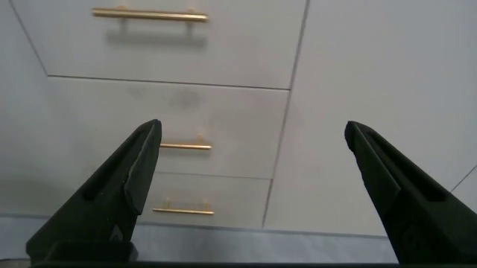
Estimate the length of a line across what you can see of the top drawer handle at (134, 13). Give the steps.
Actual size ~ 14.3 cm
Endpoints: (92, 11), (208, 17)
Size in the image = sqrt((208 - 92)**2 + (17 - 11)**2) = 116 px
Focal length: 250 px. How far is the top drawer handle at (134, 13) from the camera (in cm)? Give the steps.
Distance from the camera = focal length * actual size / size in the image = 250 * 14.3 / 116 = 30.8 cm
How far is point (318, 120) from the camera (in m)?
0.441
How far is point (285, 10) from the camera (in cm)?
31.9
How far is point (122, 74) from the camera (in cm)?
38.8
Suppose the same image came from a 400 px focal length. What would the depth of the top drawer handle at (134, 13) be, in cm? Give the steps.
Distance from the camera = focal length * actual size / size in the image = 400 * 14.3 / 116 = 49.3 cm
